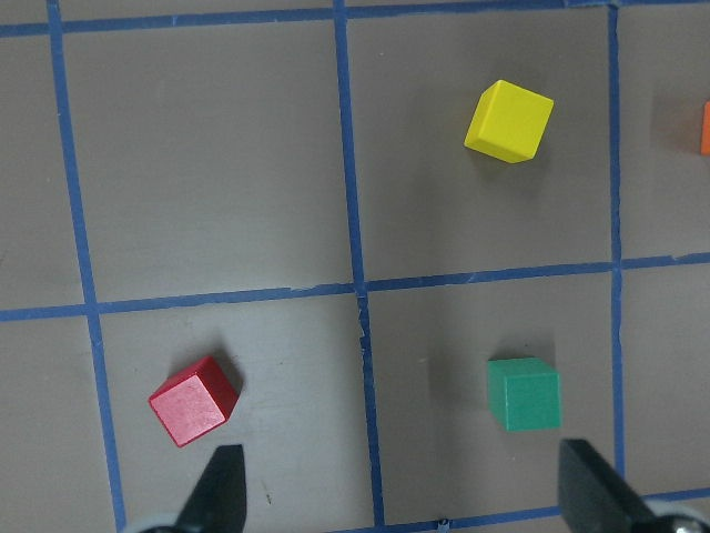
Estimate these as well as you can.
[INFO] pixel column 247, row 299 distance from lens (centimeters): 46
[INFO] distance from camera to pixel column 110, row 168 (centimeters): 44
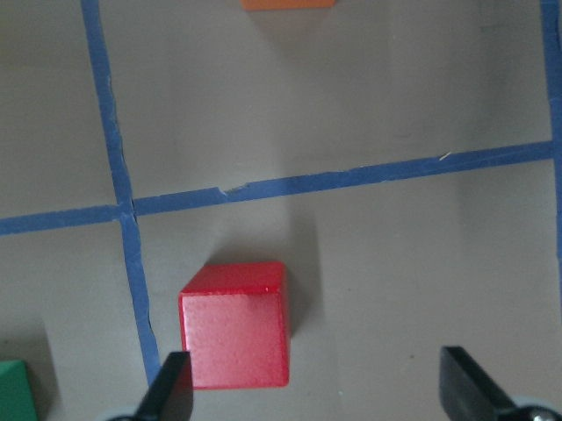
[INFO] pixel column 533, row 59 distance from lens (centimeters): 22
[INFO] distance from camera to pixel column 243, row 210 (centimeters): 23
